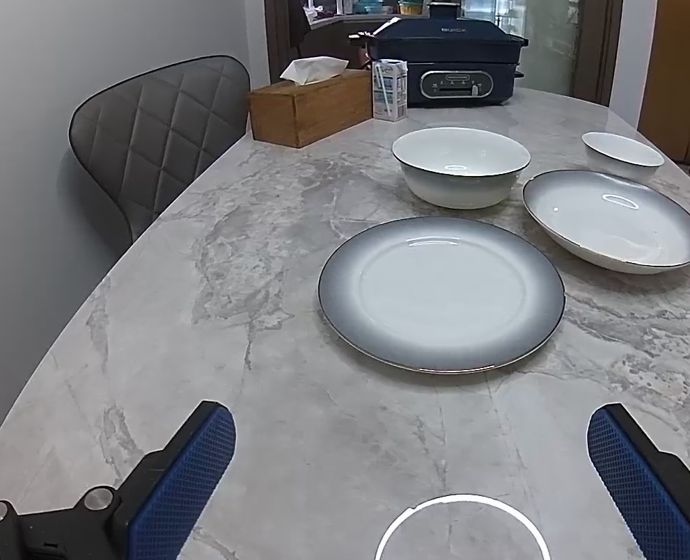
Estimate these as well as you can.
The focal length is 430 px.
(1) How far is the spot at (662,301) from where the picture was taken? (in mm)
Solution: About 312 mm from the camera.
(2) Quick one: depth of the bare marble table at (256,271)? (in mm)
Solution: I'd say 402 mm.
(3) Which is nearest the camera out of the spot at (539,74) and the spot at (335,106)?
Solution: The spot at (335,106) is nearer the lens.
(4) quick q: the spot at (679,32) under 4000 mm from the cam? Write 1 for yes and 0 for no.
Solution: 1
